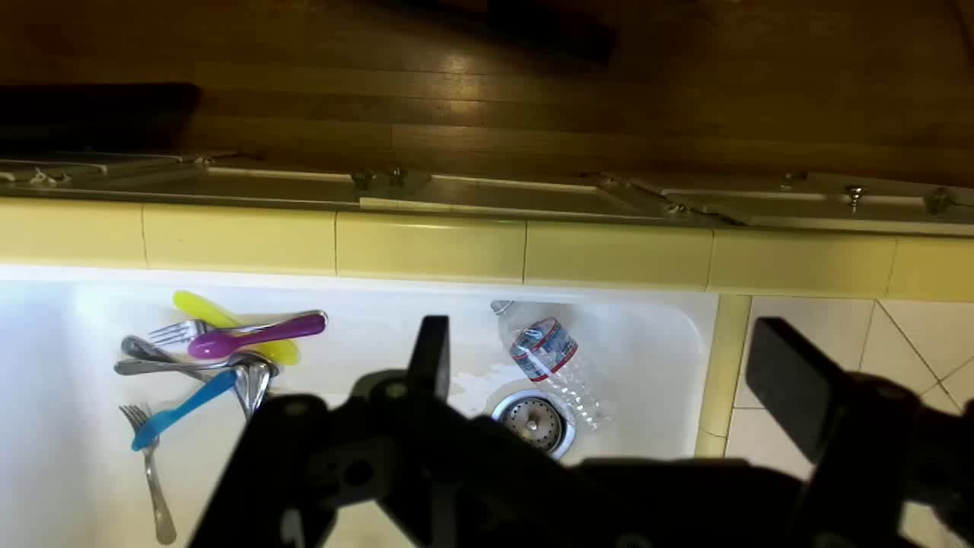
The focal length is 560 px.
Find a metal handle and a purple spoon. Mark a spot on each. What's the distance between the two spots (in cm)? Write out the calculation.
Metal handle: pixel (160, 511), depth ≈ 72.1 cm
Purple spoon: pixel (214, 345), depth ≈ 65.5 cm
Offset across the image ≈ 24.5 cm
Depth offset = 72.1 − 65.5 = 6.6 cm
Distance = √(offset across the image² + depth offset²) = √(24.5² + 6.6²) = 25.4 cm
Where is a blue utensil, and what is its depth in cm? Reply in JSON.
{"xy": [221, 383], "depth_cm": 67.8}
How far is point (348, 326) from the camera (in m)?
0.665
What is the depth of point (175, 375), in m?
0.678
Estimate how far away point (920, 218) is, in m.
0.533
